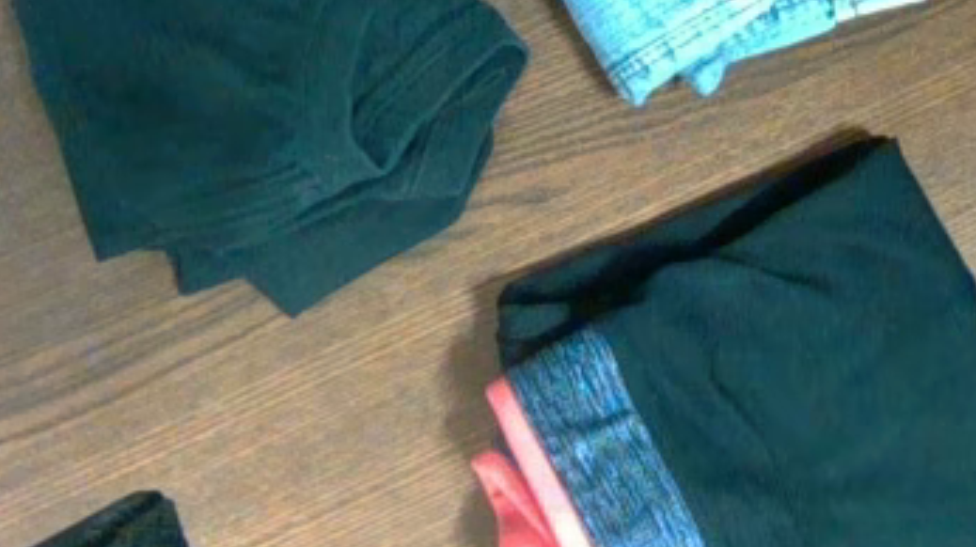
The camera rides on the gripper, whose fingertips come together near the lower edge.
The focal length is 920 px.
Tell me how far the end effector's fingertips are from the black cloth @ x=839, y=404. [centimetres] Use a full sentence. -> Measured at the fingertips, my distance to the black cloth @ x=839, y=404 is 25.7 cm.
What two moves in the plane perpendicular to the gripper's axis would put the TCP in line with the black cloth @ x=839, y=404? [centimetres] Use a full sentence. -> To line the gripper up with the black cloth @ x=839, y=404 in its own frame, it should move 7.9 cm right and 13.4 cm down.
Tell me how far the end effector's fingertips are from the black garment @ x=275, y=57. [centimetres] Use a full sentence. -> Measured at the fingertips, my distance to the black garment @ x=275, y=57 is 28.9 cm.
